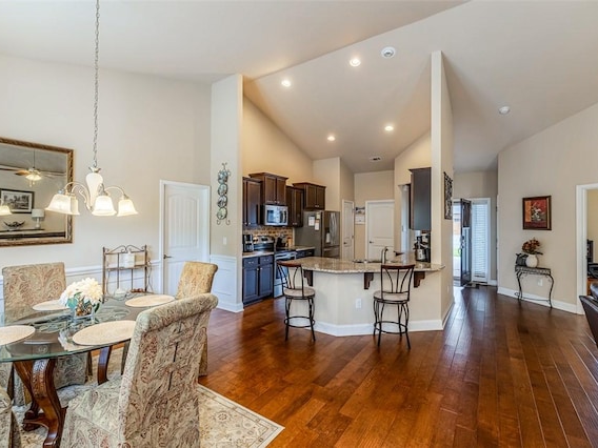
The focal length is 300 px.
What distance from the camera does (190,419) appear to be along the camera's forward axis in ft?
5.63

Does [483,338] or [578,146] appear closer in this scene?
[483,338]

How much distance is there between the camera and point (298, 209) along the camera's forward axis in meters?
6.86

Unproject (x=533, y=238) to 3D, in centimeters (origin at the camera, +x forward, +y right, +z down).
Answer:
(568, 442, 27)

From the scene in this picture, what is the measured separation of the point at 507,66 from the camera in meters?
4.08

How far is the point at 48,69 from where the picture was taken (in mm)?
3385

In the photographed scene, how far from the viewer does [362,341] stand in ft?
12.0

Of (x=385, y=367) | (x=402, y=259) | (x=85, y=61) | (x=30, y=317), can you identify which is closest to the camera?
(x=30, y=317)

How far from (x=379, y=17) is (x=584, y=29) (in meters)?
2.31

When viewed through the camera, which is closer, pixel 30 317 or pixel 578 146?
pixel 30 317

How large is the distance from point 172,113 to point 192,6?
1956 mm

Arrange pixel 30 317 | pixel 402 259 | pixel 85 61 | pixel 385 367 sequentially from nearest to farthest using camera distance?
pixel 30 317, pixel 385 367, pixel 85 61, pixel 402 259

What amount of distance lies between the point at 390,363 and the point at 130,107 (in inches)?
184

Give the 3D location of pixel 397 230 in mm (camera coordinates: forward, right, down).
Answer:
(7436, 2450, 169)

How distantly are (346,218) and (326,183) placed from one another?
43.0 inches

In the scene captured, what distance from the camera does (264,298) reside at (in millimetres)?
5583

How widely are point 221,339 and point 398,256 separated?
3161 mm

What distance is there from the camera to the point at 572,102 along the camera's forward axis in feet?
15.2

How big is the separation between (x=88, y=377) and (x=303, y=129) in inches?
221

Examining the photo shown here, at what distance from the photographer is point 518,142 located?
5.86 meters

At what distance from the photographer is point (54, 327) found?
1.98 metres

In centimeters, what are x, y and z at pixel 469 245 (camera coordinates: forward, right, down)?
(720, 408, 52)
